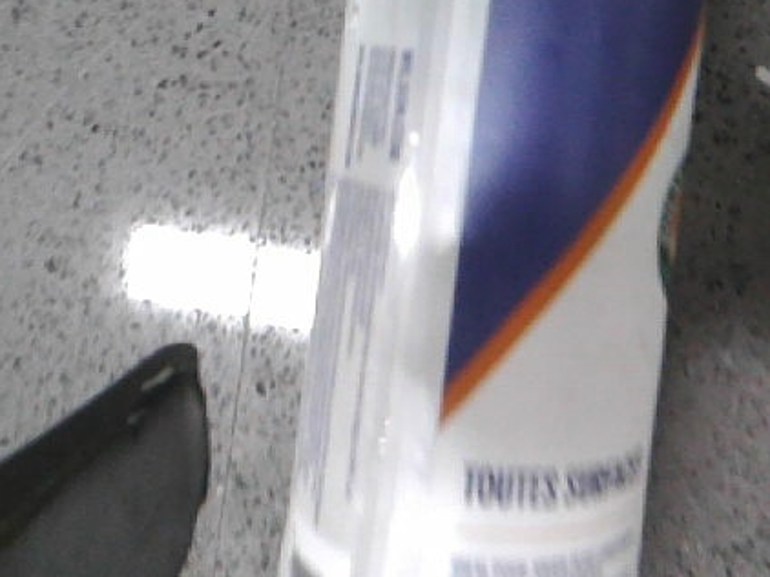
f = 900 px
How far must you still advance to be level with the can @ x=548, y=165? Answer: 49 millimetres
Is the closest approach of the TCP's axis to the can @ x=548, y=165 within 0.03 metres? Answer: yep
